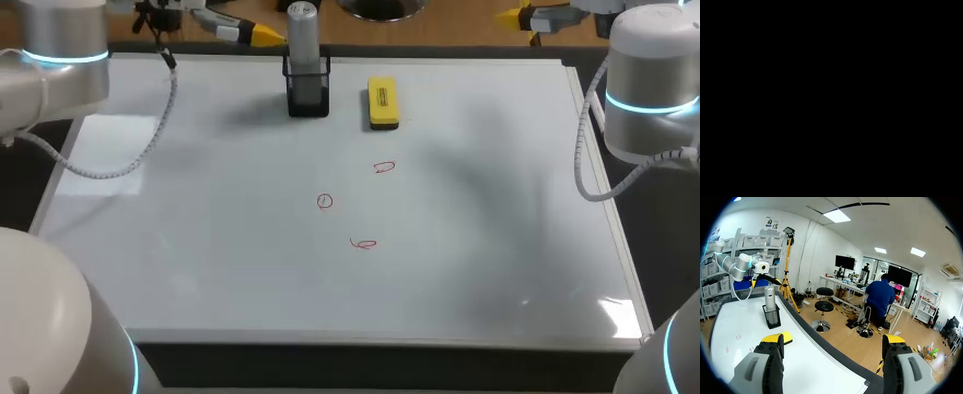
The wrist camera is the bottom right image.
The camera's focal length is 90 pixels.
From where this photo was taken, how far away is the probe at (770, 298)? about 1 foot
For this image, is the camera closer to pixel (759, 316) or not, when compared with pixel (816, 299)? yes
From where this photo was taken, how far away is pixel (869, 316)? about 4 feet
